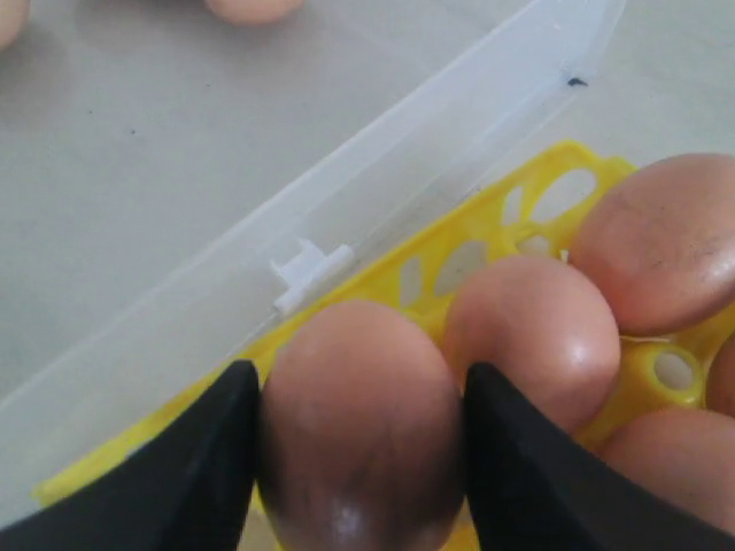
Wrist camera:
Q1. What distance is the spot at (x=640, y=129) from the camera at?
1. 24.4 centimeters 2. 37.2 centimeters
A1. 1.

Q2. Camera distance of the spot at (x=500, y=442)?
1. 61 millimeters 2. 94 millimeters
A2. 2.

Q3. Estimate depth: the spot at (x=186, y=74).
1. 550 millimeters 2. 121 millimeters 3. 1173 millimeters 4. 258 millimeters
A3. 4.

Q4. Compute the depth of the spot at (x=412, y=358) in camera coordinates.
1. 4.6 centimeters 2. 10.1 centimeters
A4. 2.

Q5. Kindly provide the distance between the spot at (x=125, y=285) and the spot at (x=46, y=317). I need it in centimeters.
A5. 2.7 centimeters

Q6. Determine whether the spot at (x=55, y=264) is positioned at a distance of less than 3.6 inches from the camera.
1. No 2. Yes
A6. 1.

